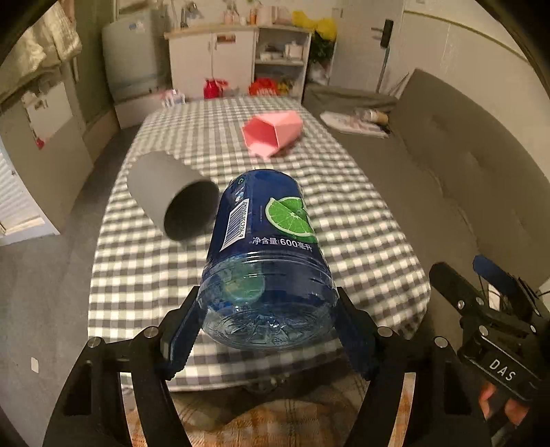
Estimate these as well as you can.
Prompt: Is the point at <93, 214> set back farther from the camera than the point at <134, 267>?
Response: Yes

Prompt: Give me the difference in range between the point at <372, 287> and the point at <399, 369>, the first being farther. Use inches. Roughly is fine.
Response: 6

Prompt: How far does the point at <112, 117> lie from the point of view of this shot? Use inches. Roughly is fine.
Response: 50

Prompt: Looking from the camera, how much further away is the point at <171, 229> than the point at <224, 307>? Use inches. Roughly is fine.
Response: 5

